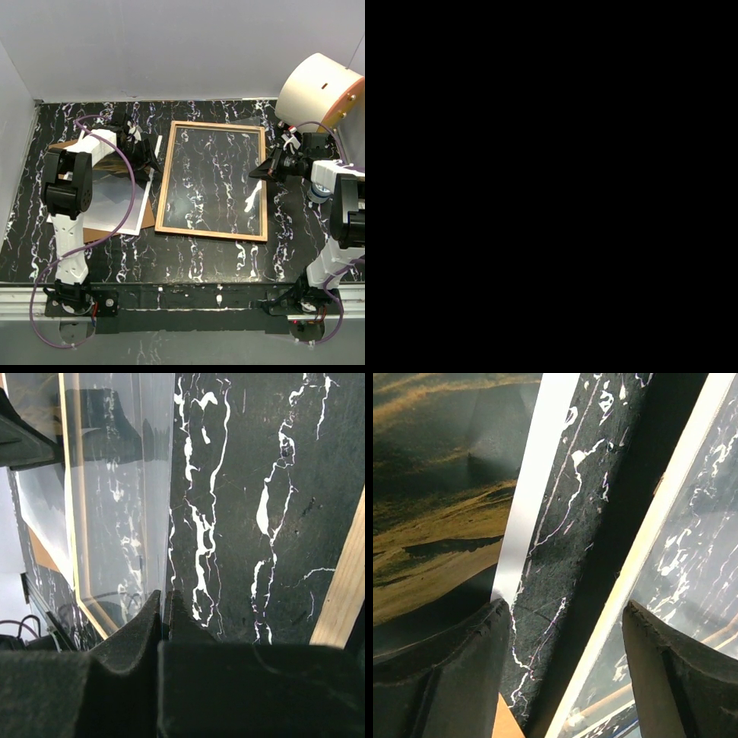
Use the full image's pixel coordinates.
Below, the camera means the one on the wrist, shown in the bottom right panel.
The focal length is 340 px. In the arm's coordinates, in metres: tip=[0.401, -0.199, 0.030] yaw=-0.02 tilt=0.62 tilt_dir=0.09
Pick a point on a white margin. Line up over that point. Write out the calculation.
White margin: at (534, 475)
Where the gripper would land: (545, 582)
Gap right in the picture ≈ -0.002 m
Gap up in the picture ≈ 0.059 m
Picture right, in the arm's axes = (cos(yaw), sin(yaw)) = (cos(-0.02), sin(-0.02)) = (1.000, -0.020)
Picture up, in the arm's axes = (-sin(yaw), cos(yaw)) = (0.020, 1.000)
Move = gap right × picture right + gap up × picture up = -0.002 × (1.000, -0.020) + 0.059 × (0.020, 1.000) = (-0.001, 0.059) m
Target = tip + move = (0.401, -0.199) + (-0.001, 0.059) = (0.400, -0.140) m
Distance to move = √((-0.001)² + 0.059²) = 0.059 m
Lined up before the move (within 0.02 m)? 0.059 ≥ 0.02, so no
